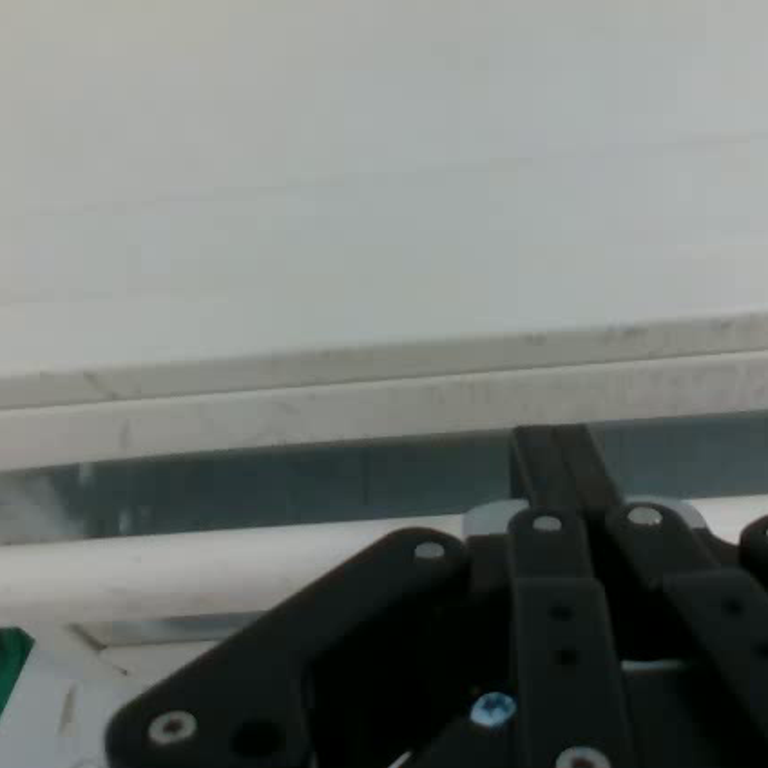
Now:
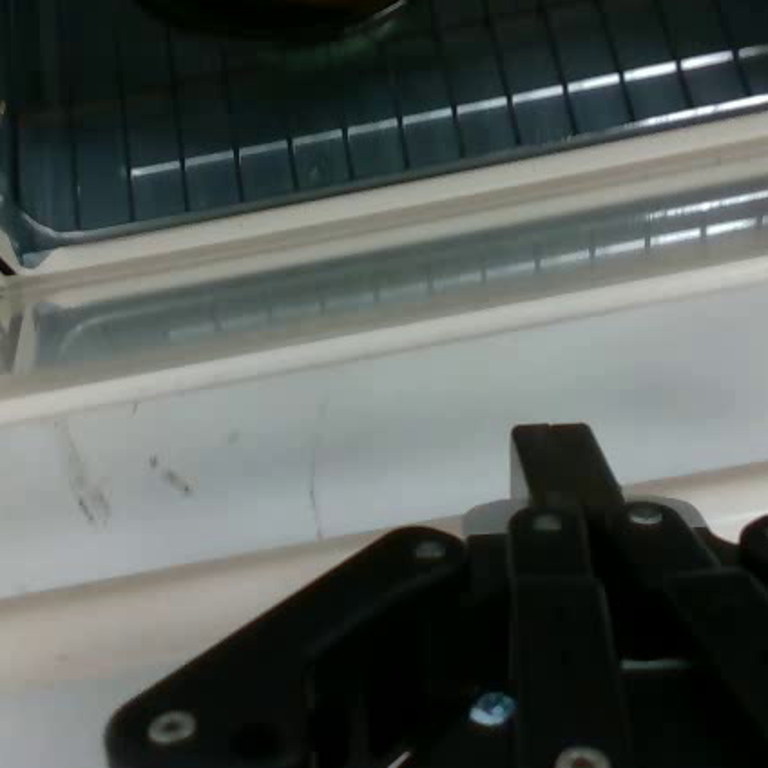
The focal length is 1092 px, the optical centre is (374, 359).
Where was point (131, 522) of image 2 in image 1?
out of view
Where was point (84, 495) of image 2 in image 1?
out of view
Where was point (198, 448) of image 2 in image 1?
out of view
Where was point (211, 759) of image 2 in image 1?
on the gripper
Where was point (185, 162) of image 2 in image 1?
hidden
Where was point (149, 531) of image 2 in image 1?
out of view
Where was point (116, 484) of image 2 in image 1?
out of view
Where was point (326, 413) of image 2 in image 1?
out of view
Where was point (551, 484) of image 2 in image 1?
on the gripper
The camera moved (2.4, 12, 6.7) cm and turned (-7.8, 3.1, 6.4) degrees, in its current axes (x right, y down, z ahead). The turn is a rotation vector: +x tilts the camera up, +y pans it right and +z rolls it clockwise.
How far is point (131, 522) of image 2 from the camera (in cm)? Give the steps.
In image 1: out of view, so can't triangulate
Depth ~ 47.5 cm
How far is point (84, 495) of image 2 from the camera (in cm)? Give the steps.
In image 1: out of view, so can't triangulate
Depth ~ 48.4 cm
